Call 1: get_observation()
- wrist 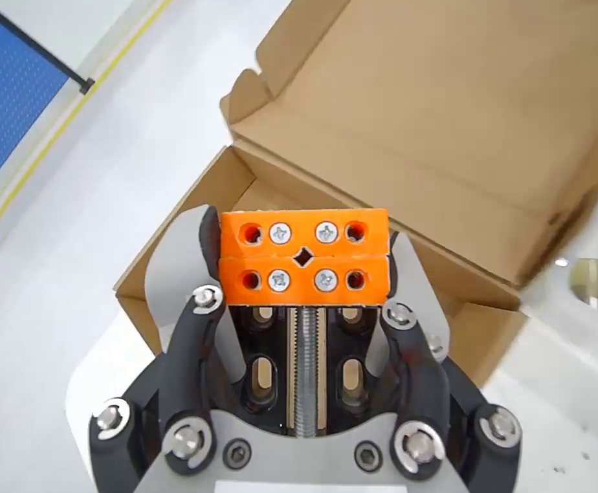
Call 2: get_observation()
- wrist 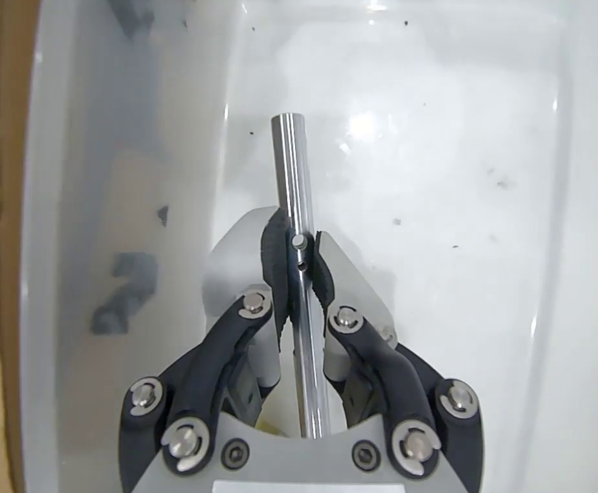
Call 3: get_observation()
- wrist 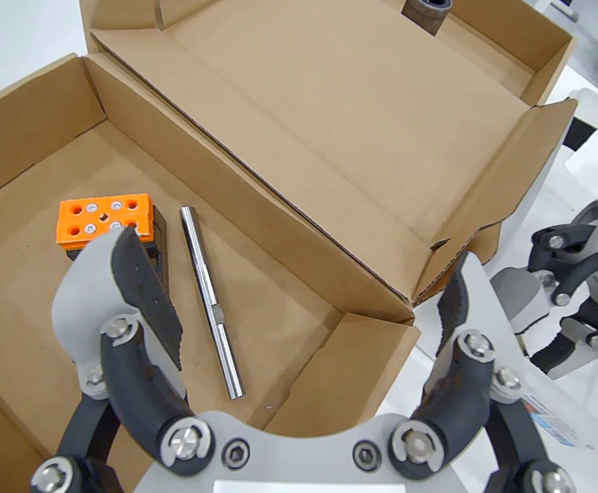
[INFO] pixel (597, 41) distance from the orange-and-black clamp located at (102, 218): 307.9 cm
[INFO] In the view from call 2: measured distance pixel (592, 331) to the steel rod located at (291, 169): 17.2 cm
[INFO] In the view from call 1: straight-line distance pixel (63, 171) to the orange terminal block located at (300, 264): 250.3 cm
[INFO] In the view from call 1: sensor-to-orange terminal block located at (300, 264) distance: 10.0 cm
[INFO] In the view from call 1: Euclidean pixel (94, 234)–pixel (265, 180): 163.5 cm
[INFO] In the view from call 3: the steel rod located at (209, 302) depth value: 22.7 cm
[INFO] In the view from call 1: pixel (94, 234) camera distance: 162.8 cm
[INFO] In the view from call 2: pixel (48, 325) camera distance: 7.7 cm
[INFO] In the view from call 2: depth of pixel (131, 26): 9.2 cm
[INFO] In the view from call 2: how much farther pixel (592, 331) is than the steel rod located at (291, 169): 3.2 cm
